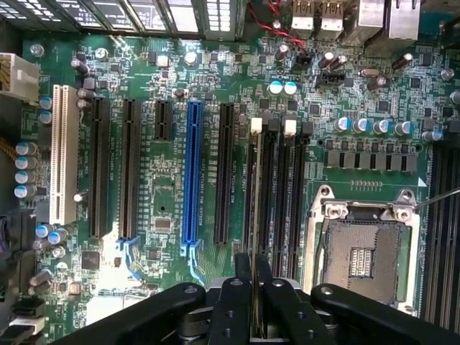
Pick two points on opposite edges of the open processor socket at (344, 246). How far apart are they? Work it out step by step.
Physical span ~ 7.8 cm
Edges: (305, 244), (418, 251)
Span in pixels = sqrt((418 - 305)**2 + (251 - 244)**2) = 113 px
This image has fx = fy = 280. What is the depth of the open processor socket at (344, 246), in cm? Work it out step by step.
Distance from the camera = focal length * physical span / span in pixels = 280 * 7.8 / 113 = 19.3 cm
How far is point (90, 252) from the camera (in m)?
0.188
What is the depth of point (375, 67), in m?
0.186
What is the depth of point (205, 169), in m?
0.188
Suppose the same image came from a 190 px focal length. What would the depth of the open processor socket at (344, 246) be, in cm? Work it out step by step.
Distance from the camera = focal length * physical span / span in pixels = 190 * 7.8 / 113 = 13.1 cm
